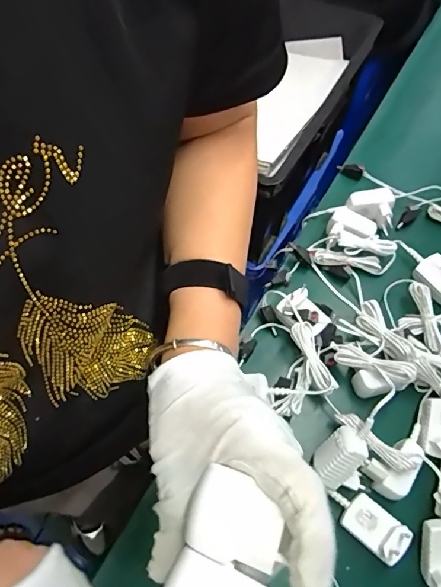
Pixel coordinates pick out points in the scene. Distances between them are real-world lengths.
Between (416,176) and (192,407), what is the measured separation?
0.86 metres

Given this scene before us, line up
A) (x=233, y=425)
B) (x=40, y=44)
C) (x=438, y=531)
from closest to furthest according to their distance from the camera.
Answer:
(x=40, y=44) → (x=233, y=425) → (x=438, y=531)

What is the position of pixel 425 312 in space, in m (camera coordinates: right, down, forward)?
(0.247, 0.024, 0.534)

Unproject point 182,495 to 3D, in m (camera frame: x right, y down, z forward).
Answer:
(-0.020, 0.104, 0.217)

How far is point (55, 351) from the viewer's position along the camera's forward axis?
217 millimetres

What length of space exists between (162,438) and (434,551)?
330mm

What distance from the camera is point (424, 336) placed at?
527 millimetres

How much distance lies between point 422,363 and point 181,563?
0.38 metres

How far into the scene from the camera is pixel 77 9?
150 mm

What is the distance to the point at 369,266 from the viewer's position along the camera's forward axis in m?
0.57

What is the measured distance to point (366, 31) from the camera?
2.526 ft

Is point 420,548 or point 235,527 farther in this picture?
point 420,548

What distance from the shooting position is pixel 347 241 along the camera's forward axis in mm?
559

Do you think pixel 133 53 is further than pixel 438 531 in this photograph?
No

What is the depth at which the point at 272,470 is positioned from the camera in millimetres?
196

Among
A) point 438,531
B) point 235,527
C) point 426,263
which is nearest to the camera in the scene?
point 235,527

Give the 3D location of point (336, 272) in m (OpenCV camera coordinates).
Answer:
(0.150, -0.026, 0.571)

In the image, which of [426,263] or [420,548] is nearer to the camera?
[420,548]

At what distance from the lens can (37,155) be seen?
0.519 feet

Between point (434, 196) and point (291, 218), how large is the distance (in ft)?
0.90

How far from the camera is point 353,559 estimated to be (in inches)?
16.58

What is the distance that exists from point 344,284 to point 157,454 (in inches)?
15.84

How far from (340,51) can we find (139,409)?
744 millimetres
